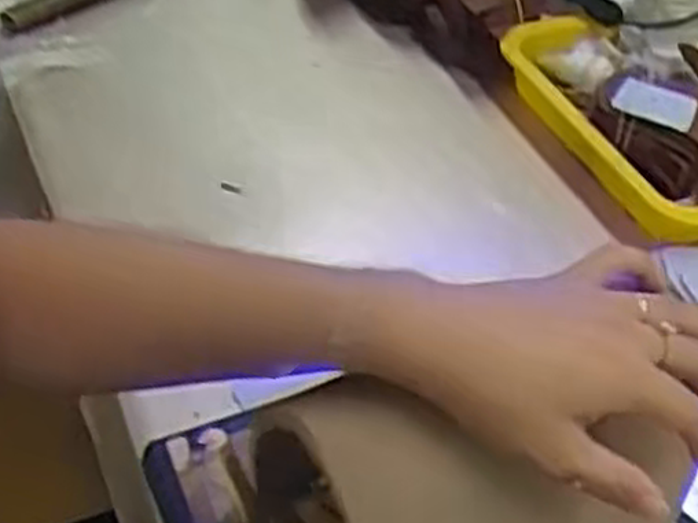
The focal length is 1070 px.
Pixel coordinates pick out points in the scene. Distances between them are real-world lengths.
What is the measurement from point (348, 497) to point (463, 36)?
49.8cm

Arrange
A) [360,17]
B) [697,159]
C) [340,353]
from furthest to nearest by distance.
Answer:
[360,17]
[697,159]
[340,353]

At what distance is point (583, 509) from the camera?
18.60 inches

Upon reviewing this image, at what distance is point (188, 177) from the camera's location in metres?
0.752

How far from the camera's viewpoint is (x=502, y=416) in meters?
0.410

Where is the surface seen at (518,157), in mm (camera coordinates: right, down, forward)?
(126, -77, 781)

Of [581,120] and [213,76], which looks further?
[213,76]

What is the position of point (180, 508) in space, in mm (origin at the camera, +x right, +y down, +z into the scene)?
(-83, 123, 541)

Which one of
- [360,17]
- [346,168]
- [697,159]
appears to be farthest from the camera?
[360,17]

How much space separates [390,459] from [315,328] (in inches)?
2.31

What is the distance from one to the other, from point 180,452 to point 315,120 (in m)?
0.330

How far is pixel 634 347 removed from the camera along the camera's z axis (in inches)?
16.63

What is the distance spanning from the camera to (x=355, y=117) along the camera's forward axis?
81.3cm

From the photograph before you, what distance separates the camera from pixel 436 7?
2.817ft

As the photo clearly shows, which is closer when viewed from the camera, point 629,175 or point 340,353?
point 340,353

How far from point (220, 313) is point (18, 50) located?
491 millimetres

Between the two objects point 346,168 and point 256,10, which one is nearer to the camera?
point 346,168

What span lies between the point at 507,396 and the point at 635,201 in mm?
364

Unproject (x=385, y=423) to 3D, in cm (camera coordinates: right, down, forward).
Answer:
(1.4, 6.3, 41.6)

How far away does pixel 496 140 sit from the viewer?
80.1cm

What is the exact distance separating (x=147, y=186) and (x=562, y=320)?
43.5 cm

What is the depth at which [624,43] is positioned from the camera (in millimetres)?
838

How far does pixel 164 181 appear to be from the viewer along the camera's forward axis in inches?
30.07
